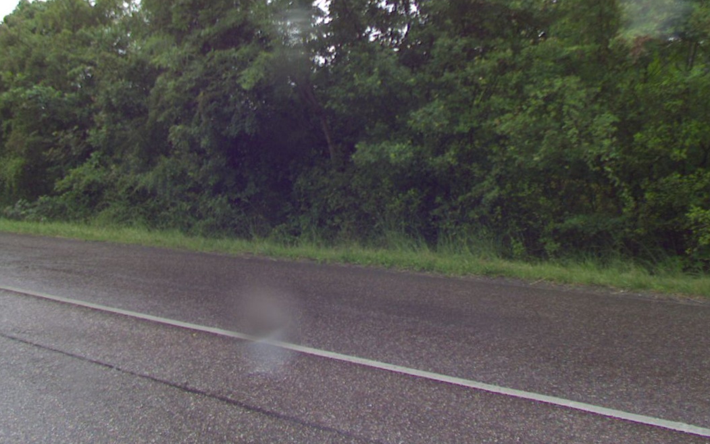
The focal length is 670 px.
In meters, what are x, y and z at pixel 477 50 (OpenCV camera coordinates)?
(2.13, -2.98, 12.33)

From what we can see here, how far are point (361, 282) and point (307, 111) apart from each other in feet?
15.6

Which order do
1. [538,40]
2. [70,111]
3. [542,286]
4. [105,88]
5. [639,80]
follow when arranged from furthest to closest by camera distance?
[70,111]
[105,88]
[538,40]
[639,80]
[542,286]

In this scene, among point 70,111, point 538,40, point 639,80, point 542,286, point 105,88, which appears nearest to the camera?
point 542,286

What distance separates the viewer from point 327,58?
13162 millimetres

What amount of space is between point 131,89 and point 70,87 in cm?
268

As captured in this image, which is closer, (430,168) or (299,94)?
(430,168)

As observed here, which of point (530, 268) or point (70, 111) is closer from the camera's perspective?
point (530, 268)

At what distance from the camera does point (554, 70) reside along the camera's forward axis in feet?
35.9

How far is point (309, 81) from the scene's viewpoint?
12925 mm

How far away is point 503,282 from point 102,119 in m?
11.6

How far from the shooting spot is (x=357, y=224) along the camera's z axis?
39.3ft

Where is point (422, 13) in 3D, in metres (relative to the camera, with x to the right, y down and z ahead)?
(1.09, -3.36, 11.29)

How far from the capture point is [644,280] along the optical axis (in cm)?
864

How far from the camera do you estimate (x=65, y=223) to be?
17.2 metres

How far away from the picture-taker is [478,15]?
11.4 m

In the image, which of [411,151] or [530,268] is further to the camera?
[411,151]

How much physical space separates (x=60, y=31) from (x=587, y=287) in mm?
18005

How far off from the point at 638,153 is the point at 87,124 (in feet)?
44.5

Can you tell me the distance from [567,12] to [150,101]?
929cm

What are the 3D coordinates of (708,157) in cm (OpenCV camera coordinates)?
(468, -88, 1001)

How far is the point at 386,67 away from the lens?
10862 millimetres

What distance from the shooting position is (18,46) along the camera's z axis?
21984 millimetres
